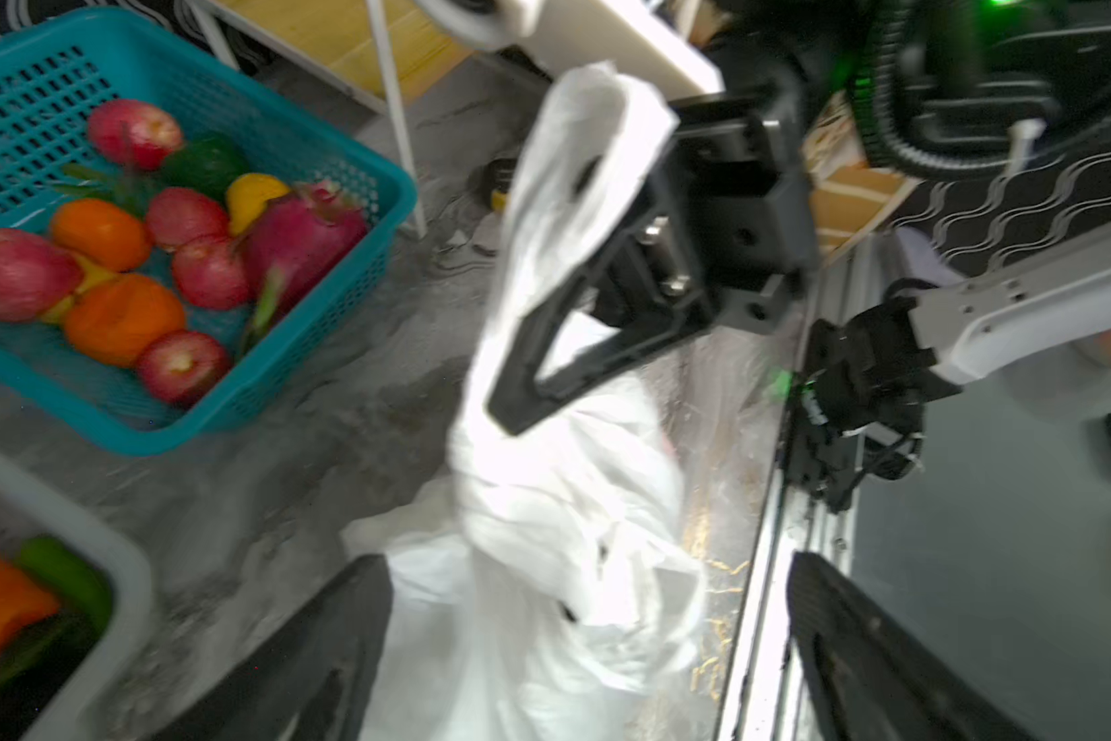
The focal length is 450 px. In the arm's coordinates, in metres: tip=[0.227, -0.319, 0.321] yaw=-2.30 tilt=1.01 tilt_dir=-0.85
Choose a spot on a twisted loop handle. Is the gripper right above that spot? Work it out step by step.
Twisted loop handle: at (587, 154)
Where the gripper would land: (559, 593)
Gap right in the image ~ -0.005 m, ignoring height (the point only appears right of the landing spot because of the viewpoint)
Gap up in the image ~ 0.094 m
Image right, in the arm's axes = (cos(yaw), sin(yaw)) = (cos(-2.30), sin(-2.30)) = (-0.666, -0.746)
Image up, in the arm's axes = (-sin(yaw), cos(yaw)) = (0.746, -0.666)
Move = gap right * image right + gap up * image up = -0.005 * (-0.666, -0.746) + 0.094 * (0.746, -0.666) = (0.073, -0.059) m
Target = tip + move = (0.227, -0.319) + (0.073, -0.059) = (0.300, -0.378) m
Length of the move = sqrt(0.073**2 + (-0.059)**2) = 0.094 m
Lined up (within 0.02 m)? 0.094 >= 0.02, so no
